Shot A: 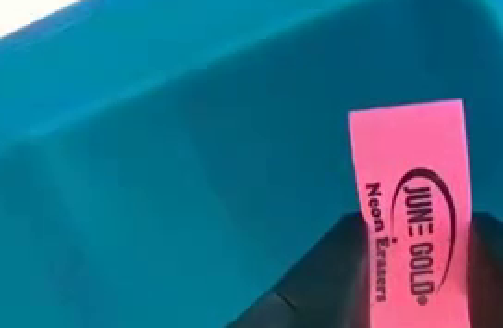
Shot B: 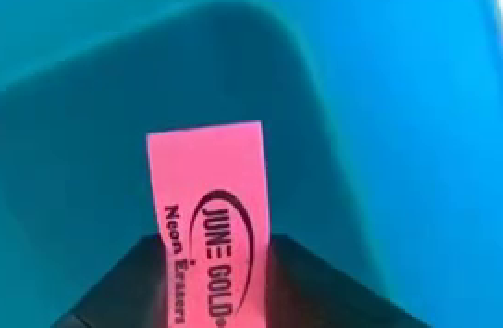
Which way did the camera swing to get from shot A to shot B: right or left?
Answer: right
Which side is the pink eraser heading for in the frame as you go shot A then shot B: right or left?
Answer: left
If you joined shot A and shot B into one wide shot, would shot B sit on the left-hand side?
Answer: no
